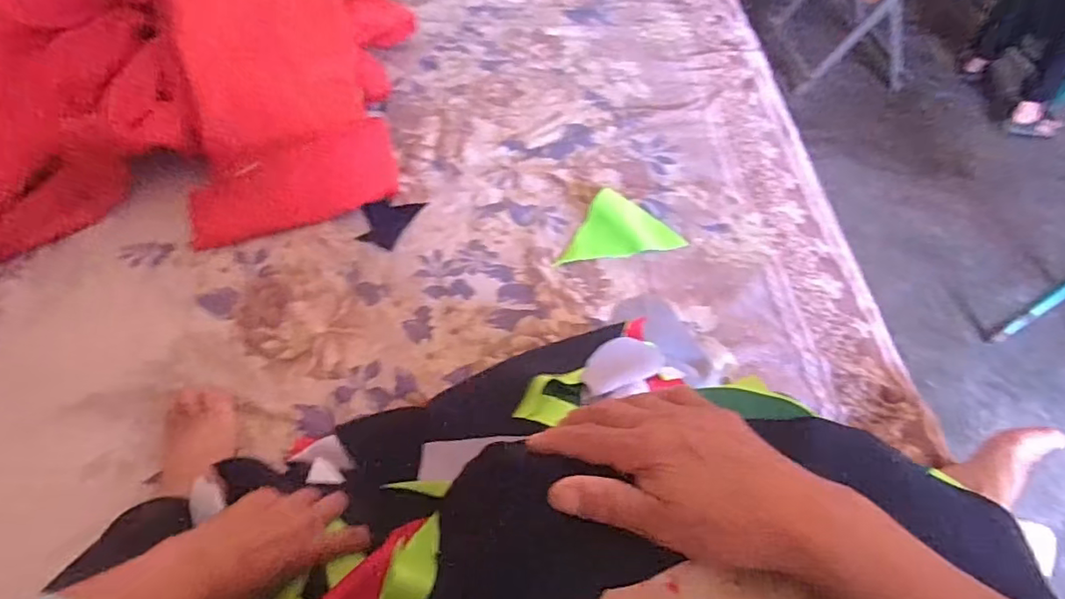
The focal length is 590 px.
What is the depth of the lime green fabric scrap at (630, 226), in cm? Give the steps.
Edges: (557, 260), (687, 245)
True size ≈ 18.5 cm
Size in pixels = √((687 - 557)² + (260 - 245)²) = 131 px
Distance from the camera = focal length × true size / size in pixels = 590 × 18.5 / 131 = 83.3 cm
